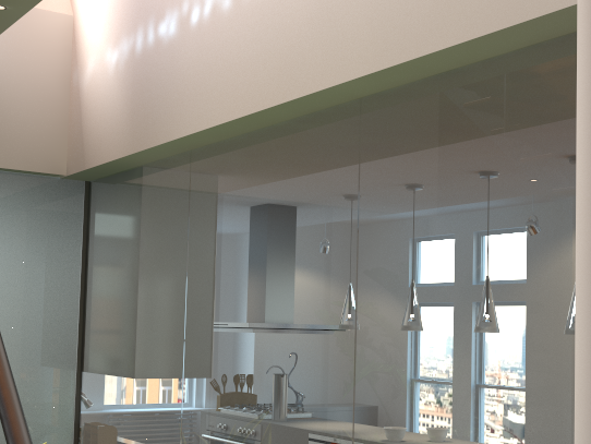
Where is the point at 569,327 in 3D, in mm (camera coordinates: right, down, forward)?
(656, 253, 2277)

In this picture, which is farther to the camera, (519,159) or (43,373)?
(43,373)

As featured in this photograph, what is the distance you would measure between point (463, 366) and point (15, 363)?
2908 mm

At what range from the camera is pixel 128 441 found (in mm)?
4403

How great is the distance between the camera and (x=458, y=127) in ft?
8.79

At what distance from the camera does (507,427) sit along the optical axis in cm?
242

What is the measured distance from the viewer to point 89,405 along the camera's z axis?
4830mm

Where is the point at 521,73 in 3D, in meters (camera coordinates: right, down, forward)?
(0.58, -0.38, 2.49)

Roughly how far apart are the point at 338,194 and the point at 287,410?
77cm

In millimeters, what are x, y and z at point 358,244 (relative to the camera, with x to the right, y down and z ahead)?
(198, 72, 3032)

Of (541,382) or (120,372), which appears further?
(120,372)

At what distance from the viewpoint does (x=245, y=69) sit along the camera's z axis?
3.44 m

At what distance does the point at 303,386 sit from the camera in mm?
3224

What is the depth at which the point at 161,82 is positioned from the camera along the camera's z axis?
404 cm

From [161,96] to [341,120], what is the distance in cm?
112

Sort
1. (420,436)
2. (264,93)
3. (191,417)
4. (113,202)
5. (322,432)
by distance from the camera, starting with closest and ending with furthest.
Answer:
(420,436)
(322,432)
(264,93)
(191,417)
(113,202)

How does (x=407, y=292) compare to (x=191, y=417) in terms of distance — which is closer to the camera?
(x=407, y=292)

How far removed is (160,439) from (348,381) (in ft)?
4.57

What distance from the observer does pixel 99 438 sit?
4.69 m

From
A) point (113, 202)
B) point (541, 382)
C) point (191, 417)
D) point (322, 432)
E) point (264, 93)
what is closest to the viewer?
point (541, 382)

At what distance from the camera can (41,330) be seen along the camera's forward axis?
16.1 ft

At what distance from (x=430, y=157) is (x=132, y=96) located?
191cm

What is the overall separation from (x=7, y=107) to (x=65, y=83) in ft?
1.09
